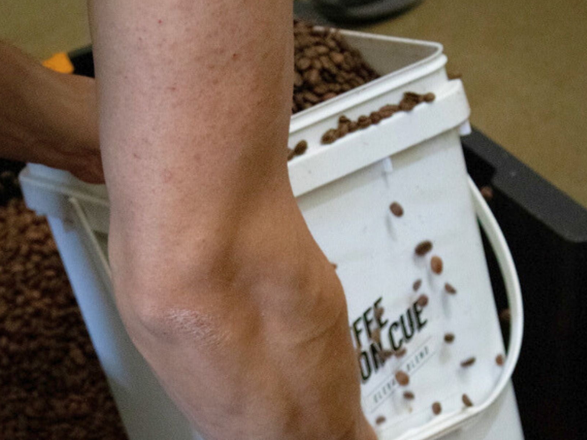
**Say whether the bucket handle at [514, 336] is located less than 100 inches from the camera that shot this.**
Yes

**Is the spot at pixel [384, 214] nearer than 22 inches to the camera or not?**
No

**What's the distance to the spot at pixel [157, 50] from the camera position? Report lengths in inches. Roughly is fine.**
27 inches

**Is the spot at pixel [16, 90] more in the foreground than the spot at pixel [519, 37]?**
Yes

**What distance separates the bucket handle at [514, 336] from the spot at pixel [157, 50]? Report lengths in inches. Roughly is fine.**
18 inches

**If you stretched a string from the spot at pixel [519, 37] straight to the spot at pixel [384, 214], how long would it be? Report lengths in inches. Roughly is fine.**
26 inches

